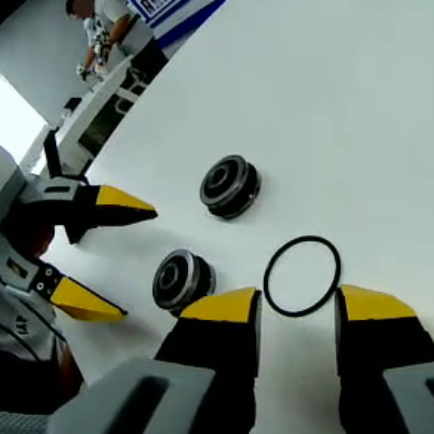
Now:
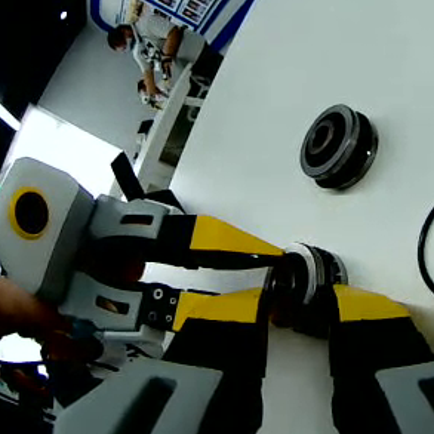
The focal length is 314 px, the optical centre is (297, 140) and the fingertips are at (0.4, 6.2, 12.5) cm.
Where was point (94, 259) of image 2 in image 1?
[16, 226]
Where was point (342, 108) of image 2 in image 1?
[238, 158]
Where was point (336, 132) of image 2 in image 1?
[230, 175]
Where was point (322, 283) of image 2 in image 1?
[195, 285]
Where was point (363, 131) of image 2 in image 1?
[249, 179]
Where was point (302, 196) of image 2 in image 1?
[195, 216]
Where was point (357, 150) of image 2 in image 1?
[242, 192]
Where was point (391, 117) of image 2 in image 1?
[271, 174]
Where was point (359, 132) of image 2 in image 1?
[246, 179]
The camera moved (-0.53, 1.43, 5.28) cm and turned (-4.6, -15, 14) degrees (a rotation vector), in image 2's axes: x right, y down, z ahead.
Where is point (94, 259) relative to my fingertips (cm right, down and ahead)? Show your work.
Match in image 1: (16, 226)
Lens distortion: too large to triangulate
Estimated depth ≈ 15.2 cm
Right of the camera ≈ -12.4 cm
Down from the camera ≈ 7.3 cm
Offset = (right, down, depth) - fingertips = (-12.4, 7.3, 15.2) - (0.4, 6.2, 12.5) = (-12.8, 1.1, 2.7) cm
Would closing now pinch that exact spot? no
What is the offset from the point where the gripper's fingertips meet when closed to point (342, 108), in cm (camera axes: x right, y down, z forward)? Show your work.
Match in image 1: (238, 158)
Lens distortion: small
Without the rotation = (238, 158) rotated by (4.6, 15, -14) degrees = (323, 136)
Disparity in y = 136 - 108 = 28 px
Pixels from centre = 136 - 140 = -4 px
Depth = (focal length × move down - pixels from centre × move ahead) / disparity = (314 × 1.43 - (-4) × 5.28) / 28 = (449.02 - (-21.12)) / 28 = 470.14 / 28 = 16.8 cm
Right of the camera = (x - centre x) × depth / focal length = (342 - 297) × 16.8 / 314 = 2.4 cm
Down from the camera = (y - centre y) × depth / focal length = (108 - 140) × 16.8 / 314 = -1.7 cm
Offset = (right, down, depth) - fingertips = (2.4, -1.7, 16.8) - (0.4, 6.2, 12.5) = (2.0, -7.9, 4.3) cm
Would closing now pinch that exact spot? no
